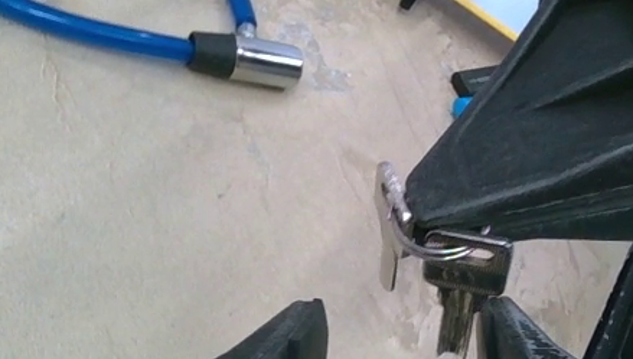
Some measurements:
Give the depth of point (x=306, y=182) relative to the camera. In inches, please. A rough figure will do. Somewhere near 14 in.
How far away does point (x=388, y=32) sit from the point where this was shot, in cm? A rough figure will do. The depth is 46 cm.
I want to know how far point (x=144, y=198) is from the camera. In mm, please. Roughly 308 mm from the viewpoint.
